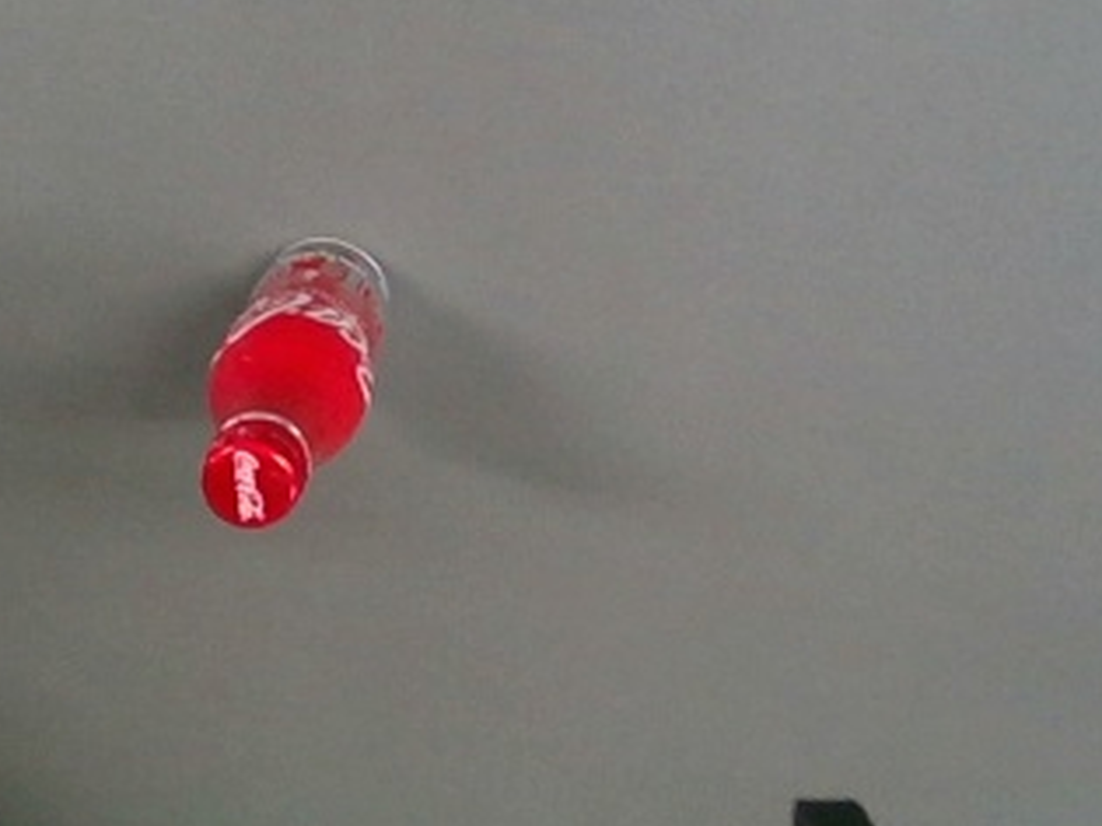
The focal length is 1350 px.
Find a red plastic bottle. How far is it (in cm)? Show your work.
Location: (288, 383)
Opposite edges: (225, 346), (359, 423)
Size in the image = √((359 - 225)² + (423 - 346)²) = 155 px
True size ≈ 4.9 cm
Distance from the camera = focal length · true size / size in the image = 1350 · 4.9 / 155 = 42.7 cm
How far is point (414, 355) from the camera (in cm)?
55.4
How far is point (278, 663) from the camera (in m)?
0.600
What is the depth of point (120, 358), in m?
0.556
